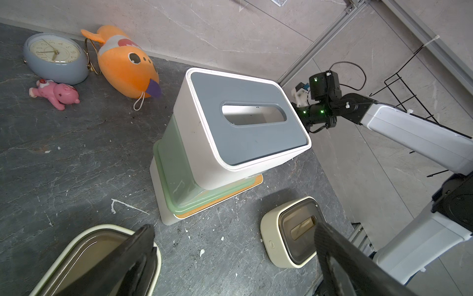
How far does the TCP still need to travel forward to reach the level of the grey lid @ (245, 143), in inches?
3.8 in.
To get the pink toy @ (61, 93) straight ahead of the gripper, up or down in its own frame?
Up.
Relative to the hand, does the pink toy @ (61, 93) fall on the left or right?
Left.
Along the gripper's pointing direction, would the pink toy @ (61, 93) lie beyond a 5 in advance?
Yes.
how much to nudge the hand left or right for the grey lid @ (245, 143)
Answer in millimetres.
10 mm right.
